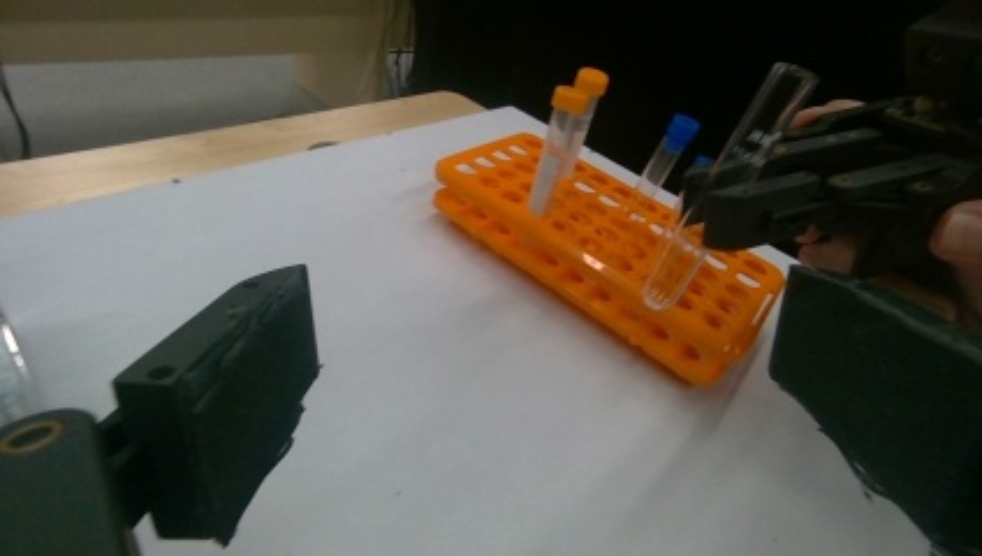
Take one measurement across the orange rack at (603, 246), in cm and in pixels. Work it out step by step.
Physical size ≈ 24.0 cm
Edges: (439, 162), (752, 337)
Size in the image = sqrt((752 - 439)^2 + (337 - 162)^2) = 359 px
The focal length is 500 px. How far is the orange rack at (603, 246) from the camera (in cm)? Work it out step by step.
Depth = focal length * physical size / size in the image = 500 * 24.0 / 359 = 33.4 cm
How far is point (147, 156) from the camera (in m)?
0.415
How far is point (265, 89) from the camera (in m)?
2.080
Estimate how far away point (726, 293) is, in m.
0.324
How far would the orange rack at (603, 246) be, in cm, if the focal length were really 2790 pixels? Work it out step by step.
Depth = focal length * physical size / size in the image = 2790 * 24.0 / 359 = 186.5 cm
